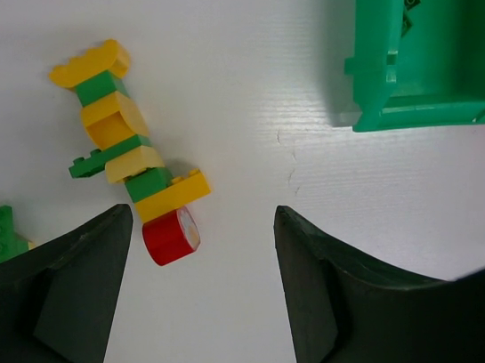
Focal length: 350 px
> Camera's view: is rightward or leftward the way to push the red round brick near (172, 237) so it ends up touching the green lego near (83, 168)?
leftward
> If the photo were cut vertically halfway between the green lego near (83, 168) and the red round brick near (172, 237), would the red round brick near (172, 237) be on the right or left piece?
right
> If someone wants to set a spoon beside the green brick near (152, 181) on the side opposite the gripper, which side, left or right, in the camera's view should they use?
left
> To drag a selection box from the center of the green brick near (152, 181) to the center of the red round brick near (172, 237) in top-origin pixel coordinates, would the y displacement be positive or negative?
positive
